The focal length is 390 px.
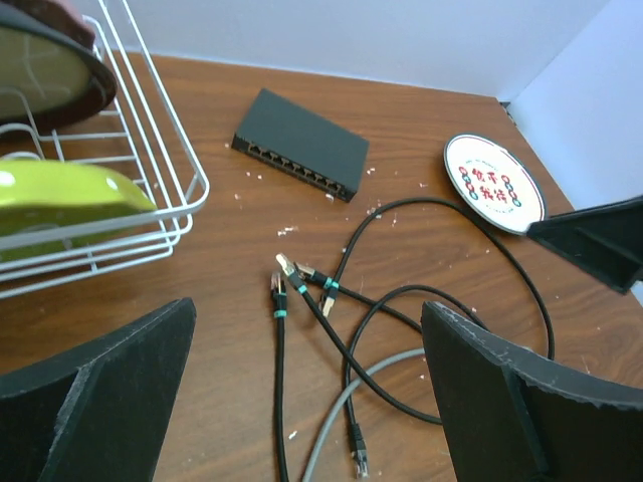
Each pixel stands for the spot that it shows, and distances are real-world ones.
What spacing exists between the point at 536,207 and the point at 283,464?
55.6 cm

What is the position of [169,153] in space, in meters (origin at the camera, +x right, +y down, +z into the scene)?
(-0.173, -0.099, 0.424)

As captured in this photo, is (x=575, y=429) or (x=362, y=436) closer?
(x=575, y=429)

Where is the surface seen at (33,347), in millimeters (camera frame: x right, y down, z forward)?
(-218, 77, 287)

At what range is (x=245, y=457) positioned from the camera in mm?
306

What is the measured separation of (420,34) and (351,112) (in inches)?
6.91

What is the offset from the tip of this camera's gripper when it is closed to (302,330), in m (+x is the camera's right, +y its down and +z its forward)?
(-0.016, 0.060, 0.232)

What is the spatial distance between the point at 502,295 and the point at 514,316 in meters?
0.03

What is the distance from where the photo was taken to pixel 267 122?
47.3 centimetres

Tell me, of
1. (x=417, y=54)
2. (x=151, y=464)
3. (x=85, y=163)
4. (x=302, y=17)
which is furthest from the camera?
(x=417, y=54)

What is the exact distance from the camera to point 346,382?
367 millimetres

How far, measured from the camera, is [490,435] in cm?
8.9

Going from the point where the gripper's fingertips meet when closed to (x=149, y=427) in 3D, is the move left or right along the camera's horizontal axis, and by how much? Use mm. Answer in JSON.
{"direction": "left", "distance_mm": 42}

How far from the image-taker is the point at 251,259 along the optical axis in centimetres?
39.8

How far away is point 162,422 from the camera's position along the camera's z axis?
119 millimetres

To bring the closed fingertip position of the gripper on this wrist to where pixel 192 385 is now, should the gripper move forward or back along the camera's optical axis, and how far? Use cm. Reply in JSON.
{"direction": "forward", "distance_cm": 16.9}

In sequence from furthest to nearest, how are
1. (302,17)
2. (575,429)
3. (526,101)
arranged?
(526,101) → (302,17) → (575,429)

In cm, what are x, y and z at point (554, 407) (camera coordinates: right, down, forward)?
(3.8, 2.8, 6.6)

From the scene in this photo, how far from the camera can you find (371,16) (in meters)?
0.56

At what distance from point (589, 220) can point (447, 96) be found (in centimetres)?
53.9

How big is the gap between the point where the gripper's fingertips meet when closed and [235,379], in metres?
0.22

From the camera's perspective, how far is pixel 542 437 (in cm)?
7.0

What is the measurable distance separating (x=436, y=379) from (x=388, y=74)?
0.64 meters

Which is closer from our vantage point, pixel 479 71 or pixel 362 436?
pixel 362 436

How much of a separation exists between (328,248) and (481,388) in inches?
13.88

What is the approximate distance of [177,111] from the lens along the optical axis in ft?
1.50

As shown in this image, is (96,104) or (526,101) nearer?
(96,104)
